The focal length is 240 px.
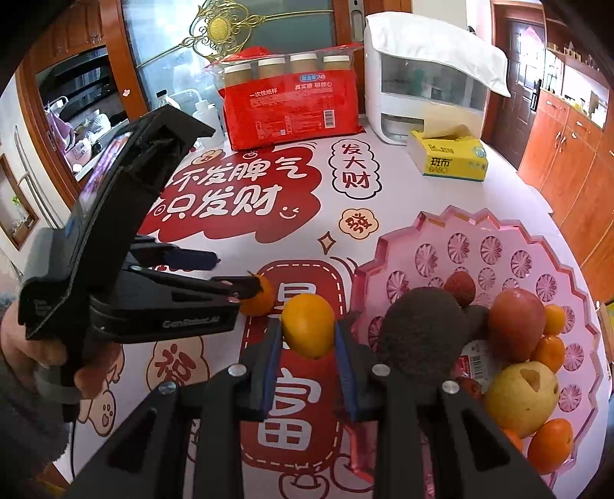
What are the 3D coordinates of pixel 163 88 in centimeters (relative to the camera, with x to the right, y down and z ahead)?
(-44.4, -54.1, 46.2)

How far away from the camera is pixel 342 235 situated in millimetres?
274

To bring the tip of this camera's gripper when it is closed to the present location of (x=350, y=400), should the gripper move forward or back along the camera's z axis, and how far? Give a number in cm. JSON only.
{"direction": "back", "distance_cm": 5.7}

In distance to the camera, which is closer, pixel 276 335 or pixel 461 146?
pixel 276 335

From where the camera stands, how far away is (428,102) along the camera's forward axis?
0.312 metres

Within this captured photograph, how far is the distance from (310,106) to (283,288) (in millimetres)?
376

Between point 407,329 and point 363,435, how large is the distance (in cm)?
6.3

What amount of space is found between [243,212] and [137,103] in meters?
0.645

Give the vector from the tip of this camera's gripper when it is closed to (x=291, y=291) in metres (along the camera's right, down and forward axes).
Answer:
(-0.017, -0.009, 0.105)

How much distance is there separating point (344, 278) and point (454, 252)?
0.115 m

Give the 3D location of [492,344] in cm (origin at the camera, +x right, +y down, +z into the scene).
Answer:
(15.8, 6.9, 14.6)

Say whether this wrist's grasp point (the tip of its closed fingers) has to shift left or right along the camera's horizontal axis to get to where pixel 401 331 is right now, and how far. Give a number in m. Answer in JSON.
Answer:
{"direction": "right", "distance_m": 0.050}

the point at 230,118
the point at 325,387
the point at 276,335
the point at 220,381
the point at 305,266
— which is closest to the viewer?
the point at 220,381

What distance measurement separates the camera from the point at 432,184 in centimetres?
32.7

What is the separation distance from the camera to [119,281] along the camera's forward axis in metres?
0.083

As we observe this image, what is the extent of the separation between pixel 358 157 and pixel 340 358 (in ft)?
1.267

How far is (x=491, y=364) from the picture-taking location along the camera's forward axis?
6.03 inches

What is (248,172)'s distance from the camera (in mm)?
392

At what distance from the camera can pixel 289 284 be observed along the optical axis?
0.239 meters

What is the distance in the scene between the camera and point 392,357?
0.364ft

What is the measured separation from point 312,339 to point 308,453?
0.115 m

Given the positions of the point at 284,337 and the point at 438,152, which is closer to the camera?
the point at 284,337

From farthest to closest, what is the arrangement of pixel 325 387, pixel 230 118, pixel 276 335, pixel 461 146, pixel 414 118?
pixel 230 118 > pixel 414 118 > pixel 461 146 > pixel 325 387 > pixel 276 335

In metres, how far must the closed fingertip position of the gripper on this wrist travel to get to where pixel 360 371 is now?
0.053

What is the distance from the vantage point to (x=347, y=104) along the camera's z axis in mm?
402

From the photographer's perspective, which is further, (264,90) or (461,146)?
(264,90)

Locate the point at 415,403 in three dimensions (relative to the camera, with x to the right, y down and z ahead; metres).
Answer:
(0.036, 0.046, 0.062)
